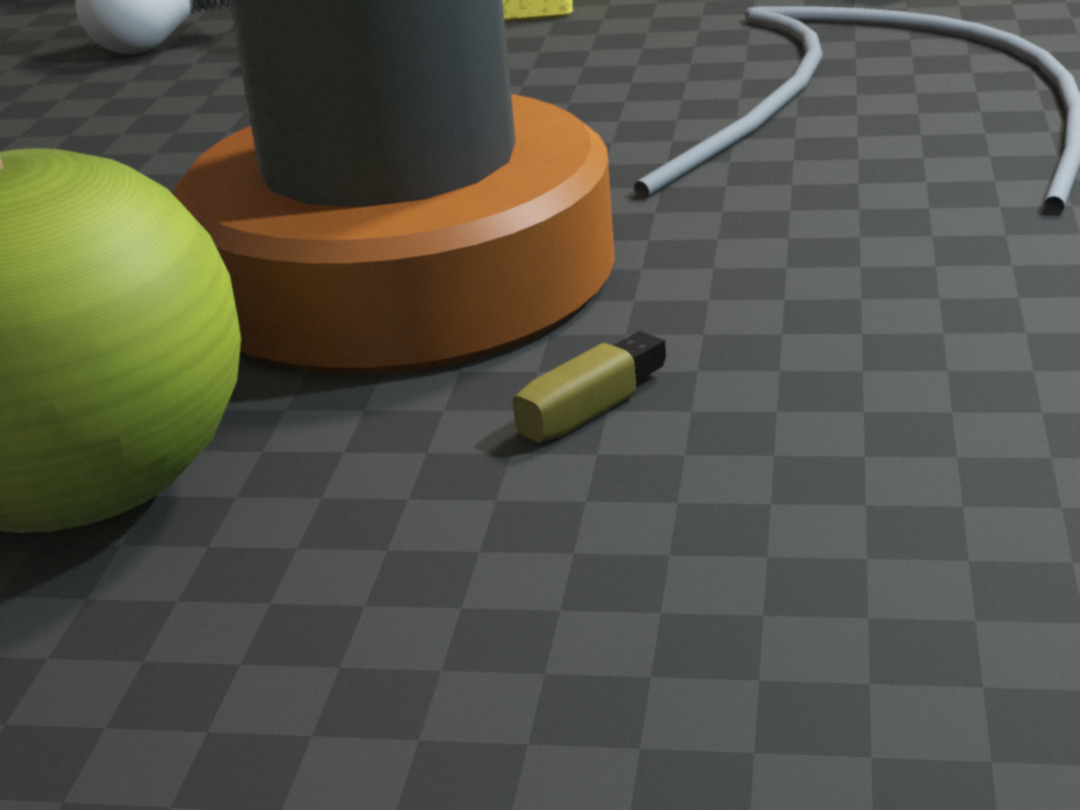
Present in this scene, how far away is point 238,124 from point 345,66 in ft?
0.636

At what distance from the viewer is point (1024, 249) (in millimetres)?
436

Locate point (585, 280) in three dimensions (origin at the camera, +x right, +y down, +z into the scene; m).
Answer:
(0.011, -0.031, 0.419)

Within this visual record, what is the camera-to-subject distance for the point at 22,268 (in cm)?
31.3

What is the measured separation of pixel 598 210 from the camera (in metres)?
0.420

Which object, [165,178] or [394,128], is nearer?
[394,128]

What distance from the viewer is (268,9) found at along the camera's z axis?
389 mm

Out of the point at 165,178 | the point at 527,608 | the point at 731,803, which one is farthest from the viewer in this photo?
the point at 165,178

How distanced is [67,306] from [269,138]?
10.9 centimetres

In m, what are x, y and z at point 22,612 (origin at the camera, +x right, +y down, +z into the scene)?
(-0.100, 0.040, 0.330)

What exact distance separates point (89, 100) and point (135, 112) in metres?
0.027

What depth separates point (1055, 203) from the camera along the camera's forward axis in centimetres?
45.9

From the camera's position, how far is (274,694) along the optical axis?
0.989 ft

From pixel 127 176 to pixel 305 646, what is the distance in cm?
10.2

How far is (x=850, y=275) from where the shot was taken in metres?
0.431

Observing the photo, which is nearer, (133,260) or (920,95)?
(133,260)

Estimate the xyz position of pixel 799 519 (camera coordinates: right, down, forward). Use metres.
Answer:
(0.051, 0.023, 0.336)

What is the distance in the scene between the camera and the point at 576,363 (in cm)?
37.6

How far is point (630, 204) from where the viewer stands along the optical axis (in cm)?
48.4

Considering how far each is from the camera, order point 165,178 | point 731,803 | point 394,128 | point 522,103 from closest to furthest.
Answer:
point 731,803 < point 394,128 < point 522,103 < point 165,178

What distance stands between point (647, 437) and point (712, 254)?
3.78 inches

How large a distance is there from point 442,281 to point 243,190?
0.211 feet

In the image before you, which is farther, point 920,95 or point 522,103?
point 920,95
